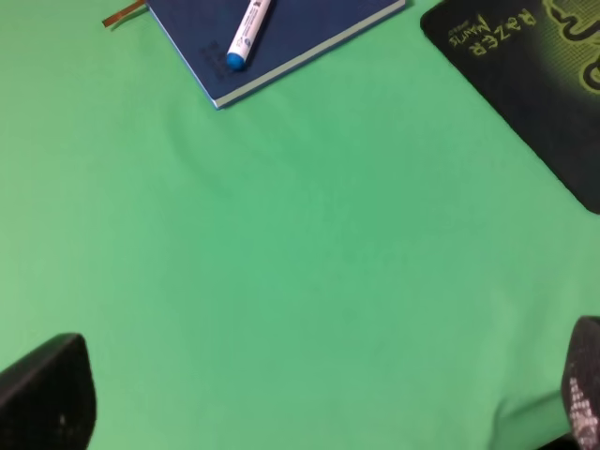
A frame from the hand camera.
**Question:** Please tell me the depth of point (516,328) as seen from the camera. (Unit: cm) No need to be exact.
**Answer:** 44 centimetres, roughly.

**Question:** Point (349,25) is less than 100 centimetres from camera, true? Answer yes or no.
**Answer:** Yes

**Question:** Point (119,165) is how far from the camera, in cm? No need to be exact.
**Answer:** That's 49 centimetres.

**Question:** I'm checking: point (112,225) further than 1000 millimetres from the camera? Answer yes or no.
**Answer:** No

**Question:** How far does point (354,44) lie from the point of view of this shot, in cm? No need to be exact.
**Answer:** It's about 52 centimetres away.

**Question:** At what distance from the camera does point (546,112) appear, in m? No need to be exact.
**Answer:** 0.49 metres from the camera.

